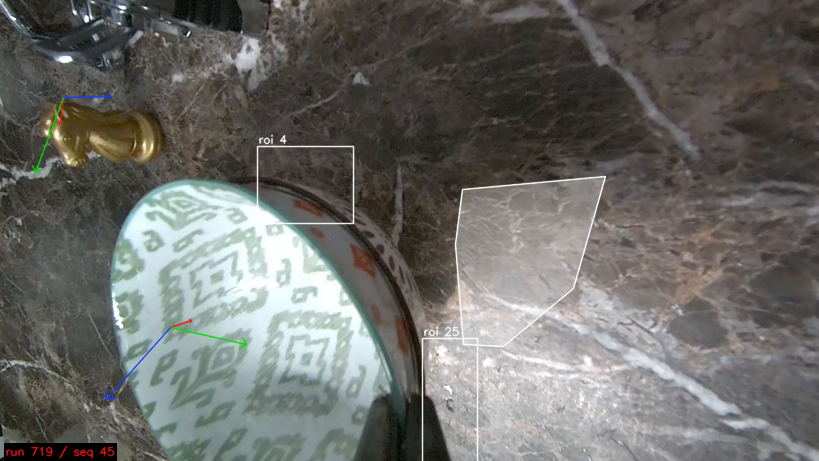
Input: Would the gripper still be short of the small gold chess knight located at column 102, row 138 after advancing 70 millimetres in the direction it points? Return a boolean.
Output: True
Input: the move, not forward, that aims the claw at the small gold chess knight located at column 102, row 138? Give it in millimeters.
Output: Left 160 millimetres, up 35 millimetres.
